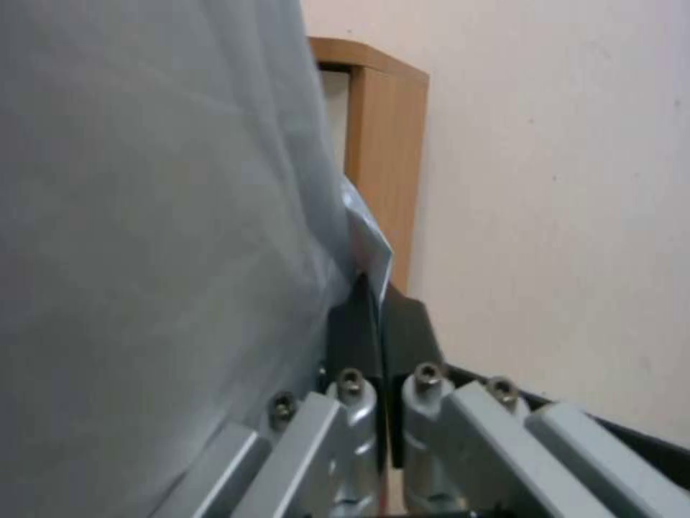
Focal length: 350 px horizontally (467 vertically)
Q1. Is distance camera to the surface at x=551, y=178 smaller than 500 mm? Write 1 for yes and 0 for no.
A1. 0

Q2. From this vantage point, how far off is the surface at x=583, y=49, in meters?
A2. 0.529 m

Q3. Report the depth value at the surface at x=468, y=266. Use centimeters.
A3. 67.7 cm

